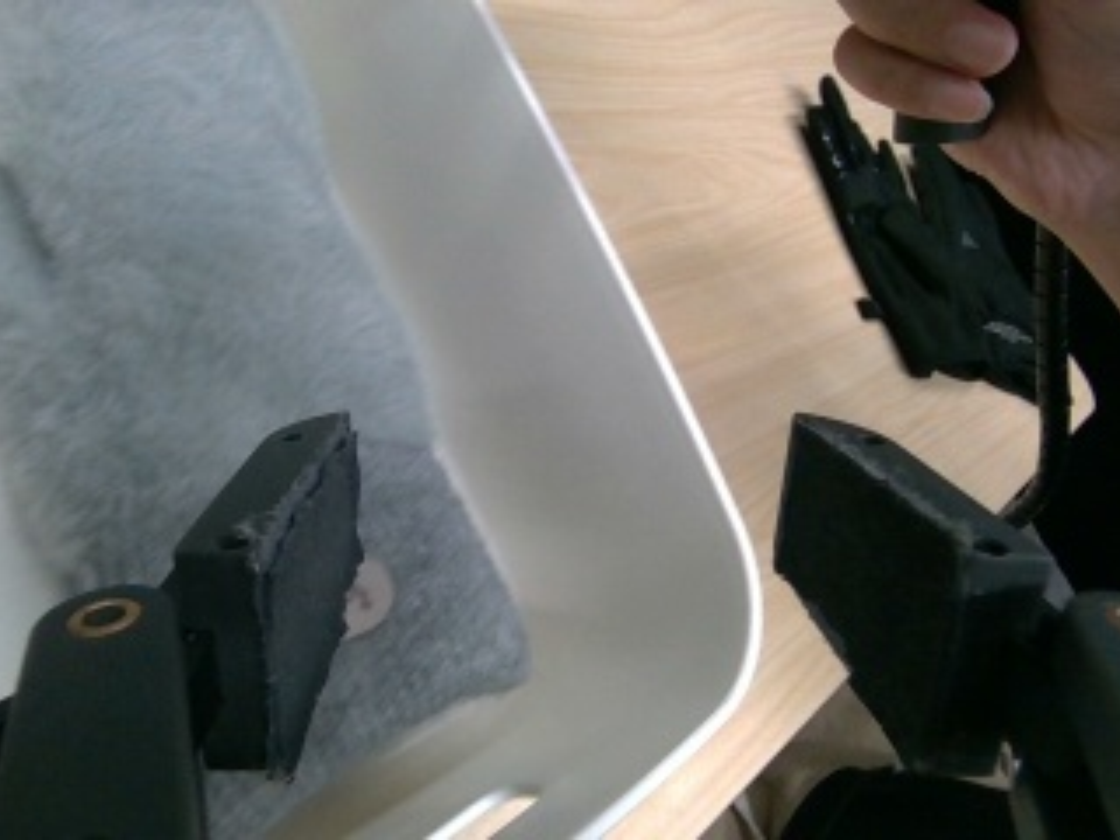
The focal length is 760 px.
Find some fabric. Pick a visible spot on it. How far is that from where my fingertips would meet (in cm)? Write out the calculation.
Where the fingertips would meet: pixel (569, 470), depth ≈ 11.4 cm
Fabric: pixel (166, 313), depth ≈ 16.0 cm
Ahead = object depth − fingertip depth = 16.0 − 11.4 = 4.6 cm
Right of the fingertips ≈ -8.1 cm
Down from the fingertips ≈ -3.0 cm
Distance = √(ahead² + right² + down²) = √(4.6² + (-8.1)² + (-3.0)²) = 9.8 cm
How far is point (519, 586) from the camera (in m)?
0.24
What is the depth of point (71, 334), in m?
0.16
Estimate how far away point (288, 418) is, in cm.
16.5
